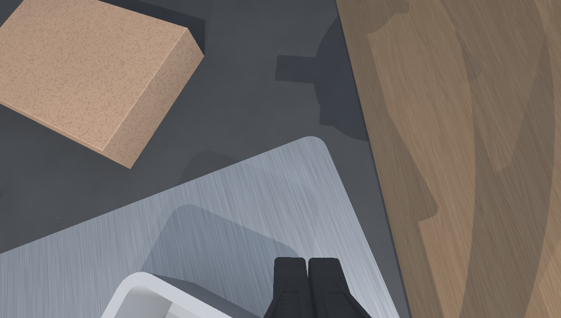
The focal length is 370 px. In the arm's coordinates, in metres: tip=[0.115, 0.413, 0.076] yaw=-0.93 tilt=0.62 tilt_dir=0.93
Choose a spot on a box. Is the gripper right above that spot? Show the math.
Box: pixel (94, 71)
Going straight down, the gripper lands at: (332, 298)
Gap right in the image: about -0.203 m
Gap up in the image: about 0.188 m
Image right, in the arm's axes = (cos(yaw), sin(yaw)) = (cos(-0.93), sin(-0.93)) = (0.598, -0.802)
Image up, in the arm's axes = (-sin(yaw), cos(yaw)) = (0.802, 0.598)
Move = gap right * image right + gap up * image up = -0.203 * (0.598, -0.802) + 0.188 * (0.802, 0.598) = (0.029, 0.275) m
Goal = tip + move = (0.115, 0.413) + (0.029, 0.275) = (0.144, 0.688) m
Length of the move = sqrt(0.029^2 + 0.275^2) = 0.277 m
Lined up (within 0.02 m)? 0.277 >= 0.02, so no
